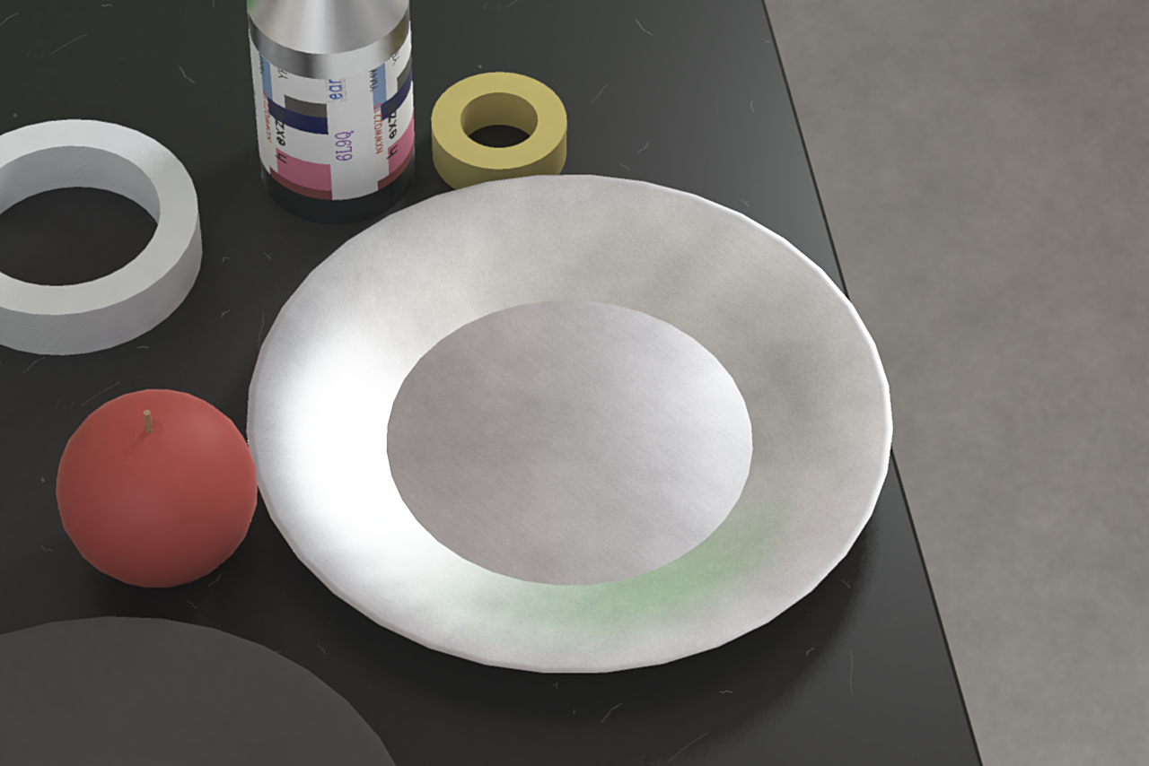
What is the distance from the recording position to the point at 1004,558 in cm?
240.5

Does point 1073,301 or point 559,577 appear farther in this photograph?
point 1073,301

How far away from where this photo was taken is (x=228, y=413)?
1287mm

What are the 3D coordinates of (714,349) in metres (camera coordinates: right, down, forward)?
(0.055, -0.013, 1.305)

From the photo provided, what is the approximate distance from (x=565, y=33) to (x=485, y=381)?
20.1cm

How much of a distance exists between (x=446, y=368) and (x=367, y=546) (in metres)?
0.098

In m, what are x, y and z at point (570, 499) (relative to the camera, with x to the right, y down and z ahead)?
(-0.002, 0.044, 1.257)

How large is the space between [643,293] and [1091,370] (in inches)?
49.37

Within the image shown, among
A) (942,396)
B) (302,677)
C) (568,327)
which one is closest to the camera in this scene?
(302,677)

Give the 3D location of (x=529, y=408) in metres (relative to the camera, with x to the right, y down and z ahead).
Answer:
(-0.018, 0.010, 1.285)

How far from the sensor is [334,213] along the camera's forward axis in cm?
134.6

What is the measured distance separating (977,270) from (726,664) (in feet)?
4.618

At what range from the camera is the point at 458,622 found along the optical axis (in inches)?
47.44

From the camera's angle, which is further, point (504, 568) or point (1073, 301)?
point (1073, 301)

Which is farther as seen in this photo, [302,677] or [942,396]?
[942,396]

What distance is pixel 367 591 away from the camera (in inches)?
47.61

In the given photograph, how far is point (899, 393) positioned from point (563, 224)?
3.935 ft

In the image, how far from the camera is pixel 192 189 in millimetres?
1330

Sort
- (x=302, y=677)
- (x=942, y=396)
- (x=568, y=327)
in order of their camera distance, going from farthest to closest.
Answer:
(x=942, y=396) → (x=568, y=327) → (x=302, y=677)

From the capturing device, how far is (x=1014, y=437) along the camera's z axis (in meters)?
2.478

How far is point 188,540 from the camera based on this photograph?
1.192m

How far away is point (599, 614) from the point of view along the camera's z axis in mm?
1215

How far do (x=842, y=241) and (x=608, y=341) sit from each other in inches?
51.68
